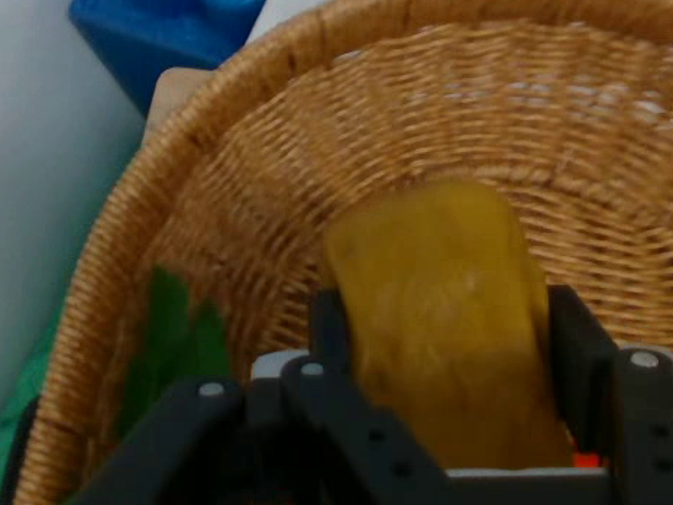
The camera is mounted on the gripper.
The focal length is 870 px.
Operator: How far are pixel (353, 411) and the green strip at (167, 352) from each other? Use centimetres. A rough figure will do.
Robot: 16
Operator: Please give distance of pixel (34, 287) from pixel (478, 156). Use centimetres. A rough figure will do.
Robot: 53
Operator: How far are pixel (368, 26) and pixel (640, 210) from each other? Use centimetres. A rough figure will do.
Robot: 11
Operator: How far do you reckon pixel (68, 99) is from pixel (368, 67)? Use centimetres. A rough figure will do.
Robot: 47
